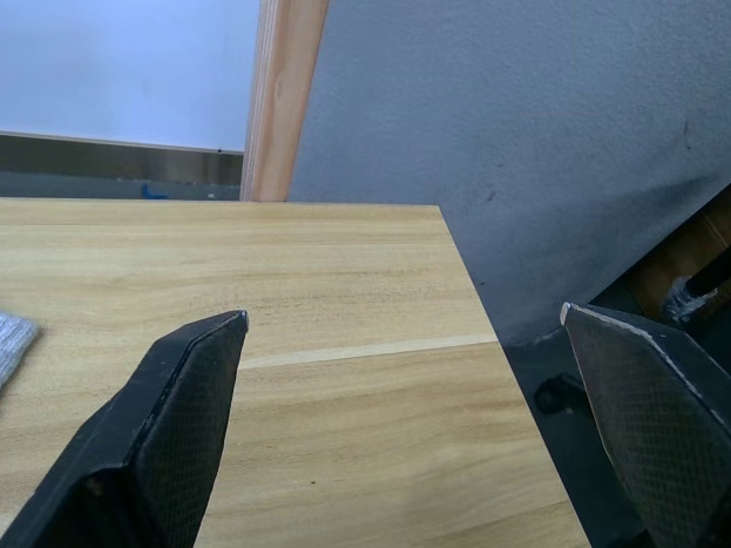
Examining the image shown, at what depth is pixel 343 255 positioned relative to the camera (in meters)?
0.243

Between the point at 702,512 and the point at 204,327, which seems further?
the point at 204,327

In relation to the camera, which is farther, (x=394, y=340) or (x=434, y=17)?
(x=434, y=17)

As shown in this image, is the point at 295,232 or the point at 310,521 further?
the point at 295,232

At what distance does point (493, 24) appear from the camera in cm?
43.4

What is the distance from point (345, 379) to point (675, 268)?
1114mm

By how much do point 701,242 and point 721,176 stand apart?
0.317 m

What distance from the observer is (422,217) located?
0.913ft

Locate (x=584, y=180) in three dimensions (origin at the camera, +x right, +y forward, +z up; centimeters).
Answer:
(33.3, 68.8, 14.3)

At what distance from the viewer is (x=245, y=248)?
0.228 meters

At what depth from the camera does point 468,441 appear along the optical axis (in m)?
0.197

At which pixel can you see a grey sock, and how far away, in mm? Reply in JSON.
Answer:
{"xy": [5, 347], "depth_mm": 168}

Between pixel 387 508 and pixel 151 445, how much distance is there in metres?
0.134

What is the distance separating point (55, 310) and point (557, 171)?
2.124 feet

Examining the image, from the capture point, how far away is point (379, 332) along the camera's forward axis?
22.0 centimetres

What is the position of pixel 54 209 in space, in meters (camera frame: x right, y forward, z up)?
(-0.145, 0.212, 0.030)

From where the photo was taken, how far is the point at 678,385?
0.068 metres

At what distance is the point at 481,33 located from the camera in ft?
1.423
